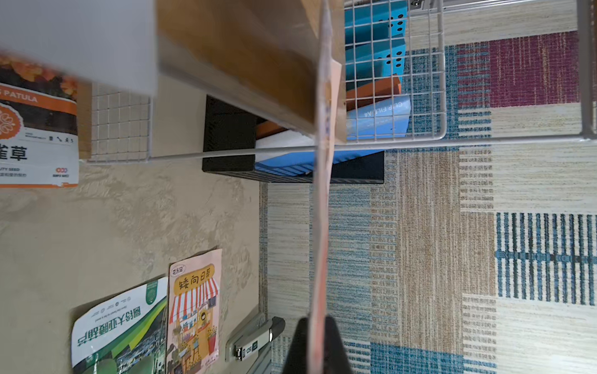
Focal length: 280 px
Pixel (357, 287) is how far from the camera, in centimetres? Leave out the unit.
64.5
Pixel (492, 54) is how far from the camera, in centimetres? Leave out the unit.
54.2
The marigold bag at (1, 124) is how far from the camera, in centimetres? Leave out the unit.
21.7
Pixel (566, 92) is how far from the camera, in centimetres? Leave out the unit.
50.0
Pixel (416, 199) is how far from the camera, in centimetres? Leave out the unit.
59.8
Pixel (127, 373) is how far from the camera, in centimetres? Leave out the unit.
33.4
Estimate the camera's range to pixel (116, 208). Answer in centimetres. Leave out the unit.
32.2
